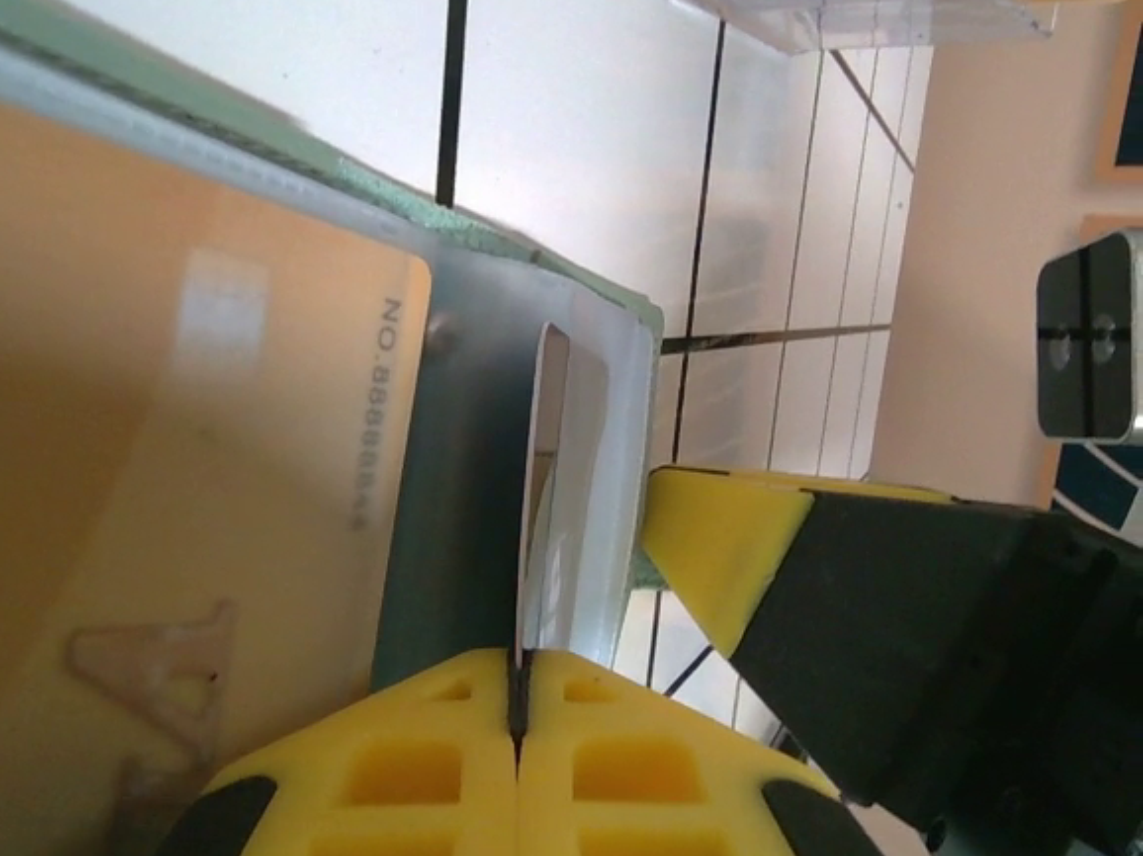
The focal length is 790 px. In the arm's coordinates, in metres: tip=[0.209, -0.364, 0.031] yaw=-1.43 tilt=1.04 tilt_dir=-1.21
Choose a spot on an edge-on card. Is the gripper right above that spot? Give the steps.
Edge-on card: at (546, 501)
Going straight down, the gripper lands at: (436, 660)
Gap right in the picture ≈ 0.028 m
Gap up in the picture ≈ 0.012 m
Picture right, in the arm's axes = (cos(yaw), sin(yaw)) = (cos(-1.43), sin(-1.43)) = (0.140, -0.990)
Picture up, in the arm's axes = (-sin(yaw), cos(yaw)) = (0.990, 0.140)
Move = gap right × picture right + gap up × picture up = 0.028 × (0.140, -0.990) + 0.012 × (0.990, 0.140) = (0.016, -0.026) m
Goal = tip + move = (0.209, -0.364) + (0.016, -0.026) = (0.225, -0.390) m
Length of the move = √(0.016² + (-0.026)²) = 0.031 m
Lined up (within 0.02 m)? 0.031 ≥ 0.02, so no
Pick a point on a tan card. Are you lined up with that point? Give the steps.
Tan card: at (95, 481)
Going straight down, the gripper lands at: (436, 660)
Gap right in the picture ≈ -0.038 m
Gap up in the picture ≈ 0.037 m
Picture right, in the arm's axes = (cos(yaw), sin(yaw)) = (cos(-1.43), sin(-1.43)) = (0.140, -0.990)
Picture up, in the arm's axes = (-sin(yaw), cos(yaw)) = (0.990, 0.140)
Move = gap right × picture right + gap up × picture up = -0.038 × (0.140, -0.990) + 0.037 × (0.990, 0.140) = (0.031, 0.043) m
Goal = tip + move = (0.209, -0.364) + (0.031, 0.043) = (0.240, -0.321) m
Length of the move = √(0.031² + 0.043²) = 0.053 m
Lined up (within 0.02 m)? 0.053 ≥ 0.02, so no
